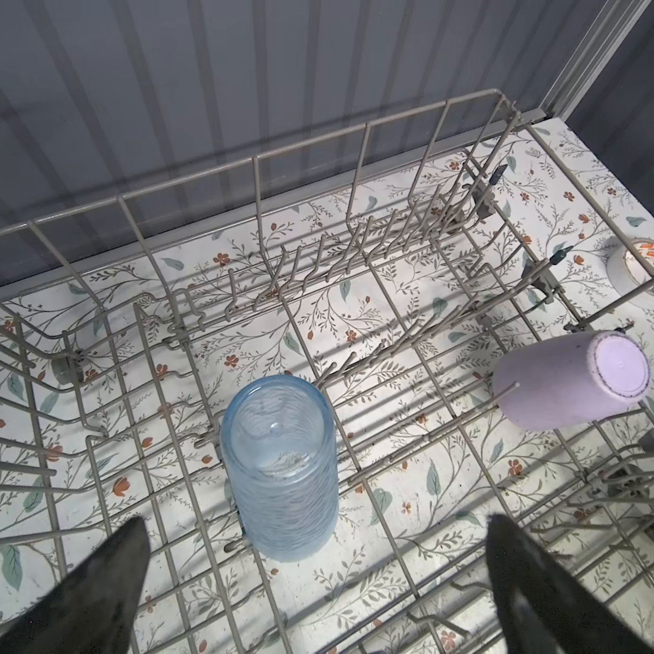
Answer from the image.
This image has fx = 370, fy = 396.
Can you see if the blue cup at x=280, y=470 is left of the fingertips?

Yes

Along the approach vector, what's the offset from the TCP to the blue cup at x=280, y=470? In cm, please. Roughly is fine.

Approximately 8 centimetres

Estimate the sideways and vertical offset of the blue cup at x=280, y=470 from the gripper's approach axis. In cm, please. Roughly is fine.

Left: 2 centimetres, down: 6 centimetres

